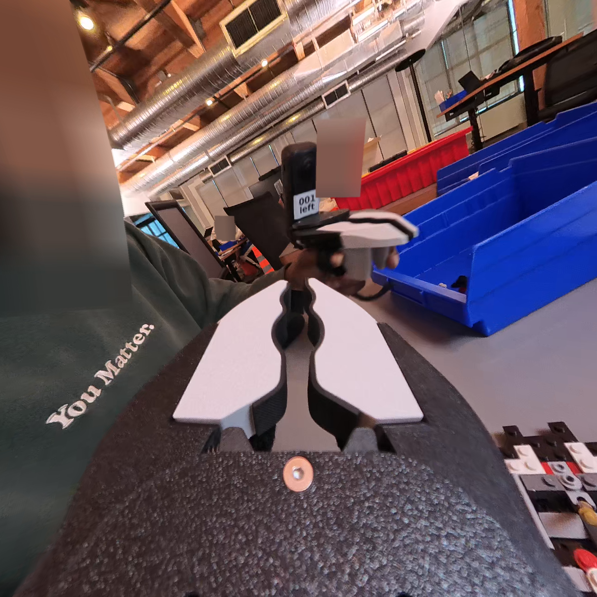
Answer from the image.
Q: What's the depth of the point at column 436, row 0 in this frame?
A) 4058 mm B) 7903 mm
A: A
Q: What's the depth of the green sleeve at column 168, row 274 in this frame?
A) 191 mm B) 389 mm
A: B
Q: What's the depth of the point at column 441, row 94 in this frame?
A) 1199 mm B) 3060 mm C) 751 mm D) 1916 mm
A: B
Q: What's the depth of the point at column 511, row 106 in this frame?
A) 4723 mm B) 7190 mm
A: A
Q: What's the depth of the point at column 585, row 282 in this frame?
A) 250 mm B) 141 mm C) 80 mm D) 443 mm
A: A
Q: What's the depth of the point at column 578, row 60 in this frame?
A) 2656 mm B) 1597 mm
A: A
